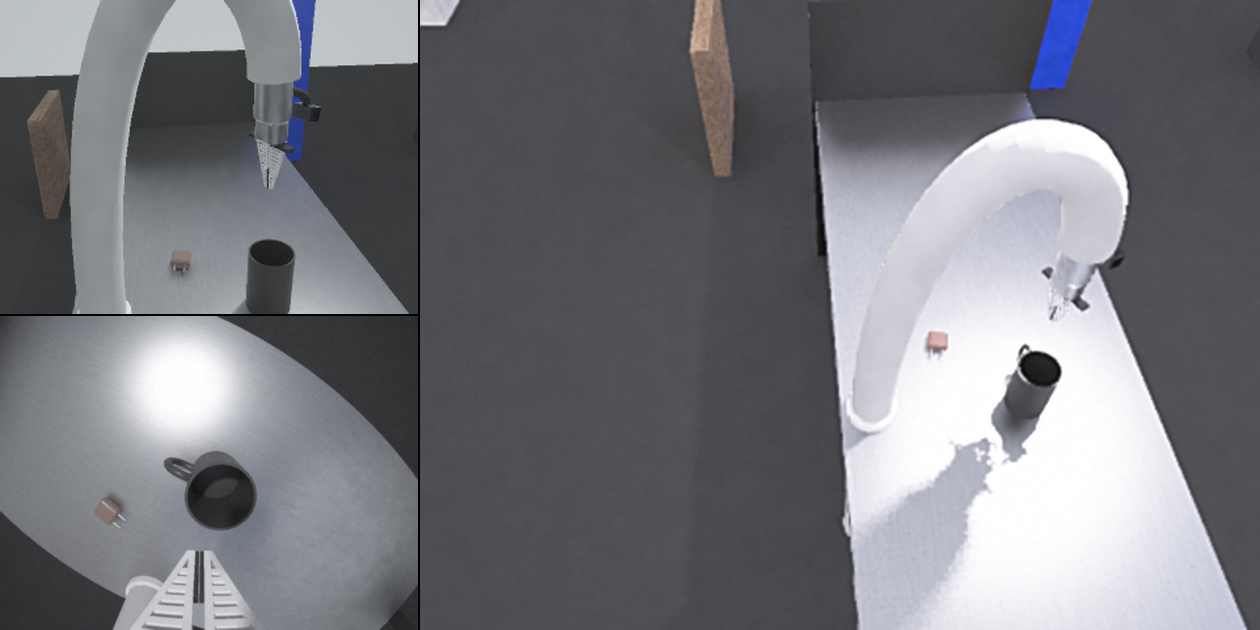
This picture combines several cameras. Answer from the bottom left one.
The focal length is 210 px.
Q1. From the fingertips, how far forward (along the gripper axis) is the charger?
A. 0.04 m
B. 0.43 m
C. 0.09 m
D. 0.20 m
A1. D

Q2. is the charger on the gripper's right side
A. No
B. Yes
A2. A

